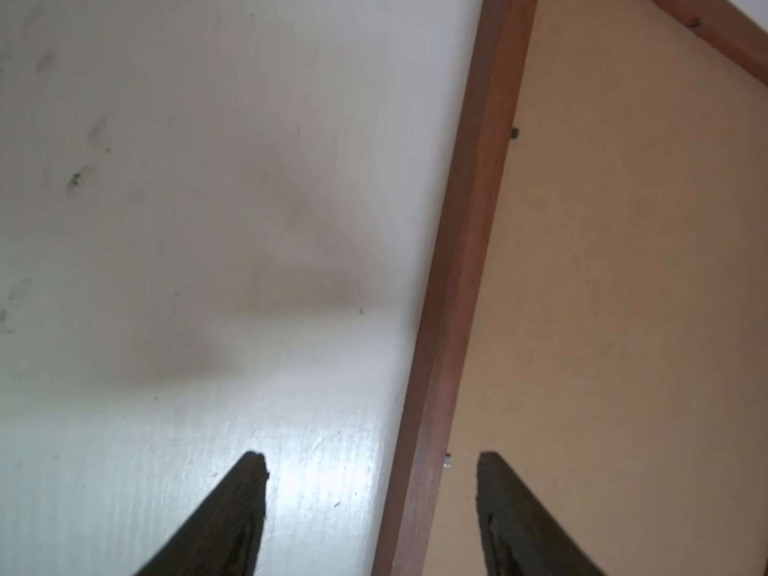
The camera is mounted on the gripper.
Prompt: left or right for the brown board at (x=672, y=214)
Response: Right.

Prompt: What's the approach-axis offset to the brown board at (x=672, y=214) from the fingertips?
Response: ~12 centimetres.

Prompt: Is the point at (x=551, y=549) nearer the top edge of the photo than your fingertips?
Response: No.

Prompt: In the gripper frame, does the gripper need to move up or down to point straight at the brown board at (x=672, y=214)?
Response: Up.

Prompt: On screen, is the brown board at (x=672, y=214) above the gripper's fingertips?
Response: Yes.

